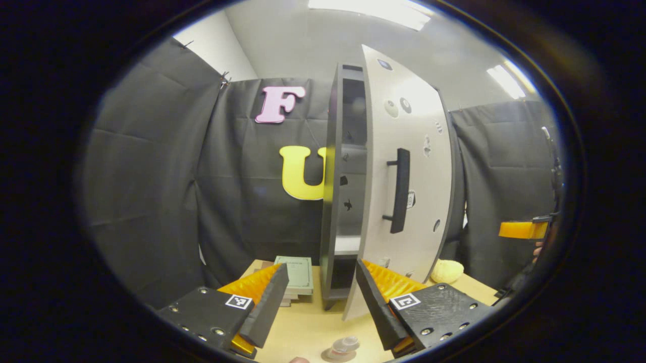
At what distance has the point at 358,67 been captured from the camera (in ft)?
1.312

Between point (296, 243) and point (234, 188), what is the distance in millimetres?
502

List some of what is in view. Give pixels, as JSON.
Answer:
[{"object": "small clear plastic bottle", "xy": [344, 346]}]

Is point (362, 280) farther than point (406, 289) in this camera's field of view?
Yes

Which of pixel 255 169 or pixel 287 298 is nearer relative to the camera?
pixel 287 298

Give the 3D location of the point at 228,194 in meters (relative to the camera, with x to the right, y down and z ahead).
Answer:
(-0.534, 0.077, 0.817)

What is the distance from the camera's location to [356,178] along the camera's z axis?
70.6cm

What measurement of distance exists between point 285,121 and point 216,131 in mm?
458

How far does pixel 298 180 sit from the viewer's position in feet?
2.813

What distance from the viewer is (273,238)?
842mm

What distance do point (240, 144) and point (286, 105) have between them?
407 millimetres

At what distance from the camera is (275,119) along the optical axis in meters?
0.897

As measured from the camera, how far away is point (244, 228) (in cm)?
82.7

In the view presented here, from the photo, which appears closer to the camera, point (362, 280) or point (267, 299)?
point (267, 299)

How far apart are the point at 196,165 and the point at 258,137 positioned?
0.445 m

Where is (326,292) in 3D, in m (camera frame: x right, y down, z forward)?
(0.018, 0.407, 0.412)

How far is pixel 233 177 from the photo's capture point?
826 millimetres

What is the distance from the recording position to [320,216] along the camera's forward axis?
2.849 ft
